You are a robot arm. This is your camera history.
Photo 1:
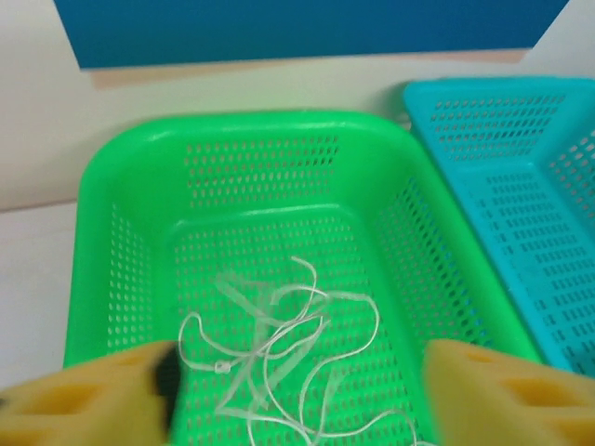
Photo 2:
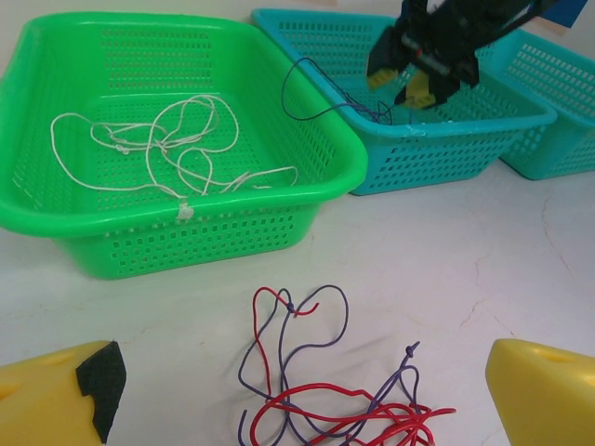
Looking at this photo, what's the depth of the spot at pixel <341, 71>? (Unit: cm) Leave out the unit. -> 62
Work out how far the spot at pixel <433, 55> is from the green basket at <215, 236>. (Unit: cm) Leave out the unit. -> 28
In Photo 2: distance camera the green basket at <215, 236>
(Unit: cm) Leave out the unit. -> 27
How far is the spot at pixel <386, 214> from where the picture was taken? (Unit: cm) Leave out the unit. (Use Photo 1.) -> 33
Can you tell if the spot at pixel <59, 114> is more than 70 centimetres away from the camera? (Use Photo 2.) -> no
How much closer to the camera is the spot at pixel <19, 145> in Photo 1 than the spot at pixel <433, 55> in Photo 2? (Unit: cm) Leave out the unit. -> 8
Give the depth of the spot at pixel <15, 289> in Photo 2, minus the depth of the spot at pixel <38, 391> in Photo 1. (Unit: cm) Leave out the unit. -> 20
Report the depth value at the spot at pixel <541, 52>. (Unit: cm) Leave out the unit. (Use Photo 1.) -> 38
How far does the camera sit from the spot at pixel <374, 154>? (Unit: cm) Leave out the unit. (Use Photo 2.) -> 34
